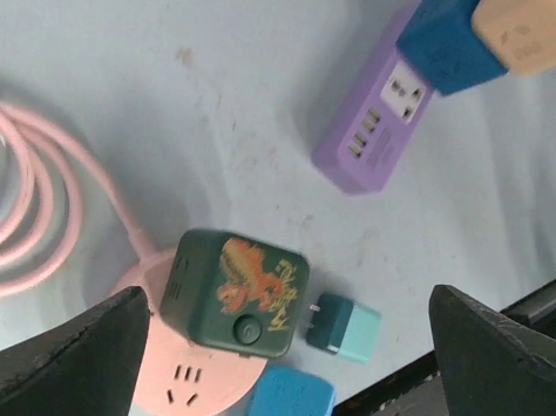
Is the purple power strip more or less of a hazard to an arm working on the left side of the view than to one on the right?

less

Which direction, right or left, would the pink round socket travel in this view if relocated farther from the gripper on the same side?

left

If a depth map placed the plug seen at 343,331 at the distance where the small round button seen at 246,325 really is, would the mapped distance for the plug be too low or too high?

too low

In a mirrored, selfie-style preview of this shot, which way from the pink round socket is the purple power strip: right or left?

left

Which of the plug or the small round button seen at 246,325 would a ball rolled straight from the camera at constant speed hit first, if aimed at each in turn?

the small round button

